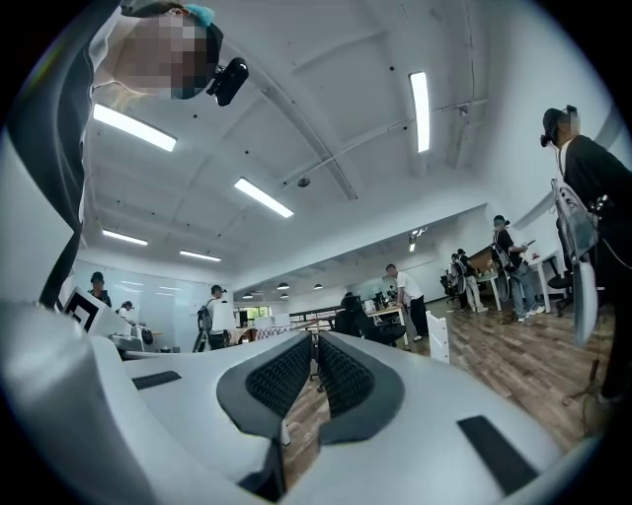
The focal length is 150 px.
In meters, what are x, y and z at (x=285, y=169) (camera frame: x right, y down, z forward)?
(-0.598, -1.683, 2.618)

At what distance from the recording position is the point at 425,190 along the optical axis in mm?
2633

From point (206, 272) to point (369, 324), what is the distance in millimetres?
5348

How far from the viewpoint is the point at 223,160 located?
2.136 m

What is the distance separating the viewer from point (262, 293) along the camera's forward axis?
5503 mm

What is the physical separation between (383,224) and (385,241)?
36.7cm

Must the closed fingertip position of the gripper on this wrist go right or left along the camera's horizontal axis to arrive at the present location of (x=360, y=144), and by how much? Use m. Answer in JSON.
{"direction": "right", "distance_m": 0.784}

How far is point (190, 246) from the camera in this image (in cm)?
425.3

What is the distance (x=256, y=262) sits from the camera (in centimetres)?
489.3

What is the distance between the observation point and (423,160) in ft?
7.432

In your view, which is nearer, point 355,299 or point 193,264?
point 355,299

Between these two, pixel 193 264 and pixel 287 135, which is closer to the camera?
pixel 287 135

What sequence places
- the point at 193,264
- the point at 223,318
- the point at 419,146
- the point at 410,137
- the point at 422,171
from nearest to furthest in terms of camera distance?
the point at 223,318, the point at 419,146, the point at 410,137, the point at 422,171, the point at 193,264

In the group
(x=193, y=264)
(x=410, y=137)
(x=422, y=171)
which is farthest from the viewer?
(x=193, y=264)

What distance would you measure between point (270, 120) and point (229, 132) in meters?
0.667

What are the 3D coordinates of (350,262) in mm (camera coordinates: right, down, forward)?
(1306, 300, 5676)

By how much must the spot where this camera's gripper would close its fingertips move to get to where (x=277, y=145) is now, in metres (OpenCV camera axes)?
(-0.646, -1.916, 2.022)

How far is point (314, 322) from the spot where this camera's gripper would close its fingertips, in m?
3.194

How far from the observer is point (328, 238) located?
12.033 feet

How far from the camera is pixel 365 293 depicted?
5.326 metres

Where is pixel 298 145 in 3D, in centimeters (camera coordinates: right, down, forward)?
(-30.6, -188.8, 219.0)

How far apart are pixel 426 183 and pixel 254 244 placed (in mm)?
5419

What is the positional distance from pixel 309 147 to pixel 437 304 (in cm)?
672.5

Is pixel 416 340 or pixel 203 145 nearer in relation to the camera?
pixel 203 145

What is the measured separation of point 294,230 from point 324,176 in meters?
1.847

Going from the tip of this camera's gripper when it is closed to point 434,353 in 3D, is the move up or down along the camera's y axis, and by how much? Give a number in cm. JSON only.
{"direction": "down", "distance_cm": 50.2}

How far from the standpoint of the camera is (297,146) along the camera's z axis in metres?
2.203
